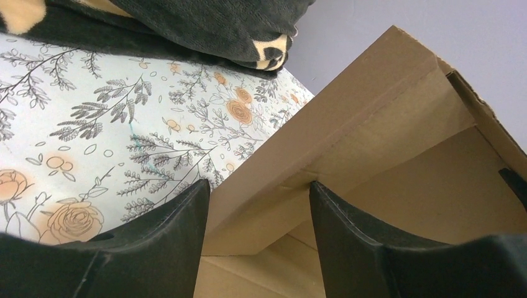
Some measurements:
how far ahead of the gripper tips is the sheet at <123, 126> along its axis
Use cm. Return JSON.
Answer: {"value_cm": 7.0}
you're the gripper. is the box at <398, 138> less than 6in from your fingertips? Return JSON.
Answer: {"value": true}
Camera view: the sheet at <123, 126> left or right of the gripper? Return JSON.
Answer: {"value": "left"}
